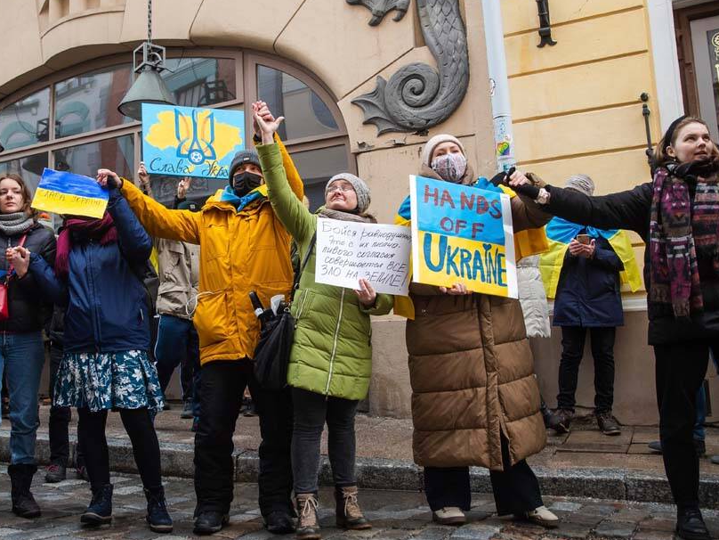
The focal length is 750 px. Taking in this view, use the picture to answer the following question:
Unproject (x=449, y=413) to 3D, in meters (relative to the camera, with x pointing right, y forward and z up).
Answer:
(0.43, 3.59, -0.68)

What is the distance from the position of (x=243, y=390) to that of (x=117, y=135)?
613 cm

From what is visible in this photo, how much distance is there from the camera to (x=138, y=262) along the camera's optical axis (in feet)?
12.6

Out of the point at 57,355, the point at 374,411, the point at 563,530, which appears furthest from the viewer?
the point at 374,411

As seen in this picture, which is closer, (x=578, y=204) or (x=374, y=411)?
(x=578, y=204)

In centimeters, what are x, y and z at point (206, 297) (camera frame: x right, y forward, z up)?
(-78, 375, -14)

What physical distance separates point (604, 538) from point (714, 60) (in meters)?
4.76

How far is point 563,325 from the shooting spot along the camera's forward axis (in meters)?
5.87

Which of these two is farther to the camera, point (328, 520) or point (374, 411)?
point (374, 411)

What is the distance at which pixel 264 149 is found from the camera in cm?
350

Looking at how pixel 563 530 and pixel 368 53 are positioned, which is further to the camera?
pixel 368 53

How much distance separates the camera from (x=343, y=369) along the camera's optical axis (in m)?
3.60

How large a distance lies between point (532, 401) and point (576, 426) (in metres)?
2.69

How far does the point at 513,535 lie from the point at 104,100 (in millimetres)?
7830

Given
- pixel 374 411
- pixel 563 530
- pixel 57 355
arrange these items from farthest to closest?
1. pixel 374 411
2. pixel 57 355
3. pixel 563 530

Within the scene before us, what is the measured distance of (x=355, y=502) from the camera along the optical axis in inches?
142

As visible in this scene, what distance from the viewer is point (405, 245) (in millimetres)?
3717

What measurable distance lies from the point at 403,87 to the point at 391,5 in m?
0.83

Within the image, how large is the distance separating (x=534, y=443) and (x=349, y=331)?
1020 mm

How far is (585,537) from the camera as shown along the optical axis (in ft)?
11.2

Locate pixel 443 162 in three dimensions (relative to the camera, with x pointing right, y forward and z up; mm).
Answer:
(416, 3775, 536)

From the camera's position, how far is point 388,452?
5118 millimetres

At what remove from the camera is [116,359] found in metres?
3.70
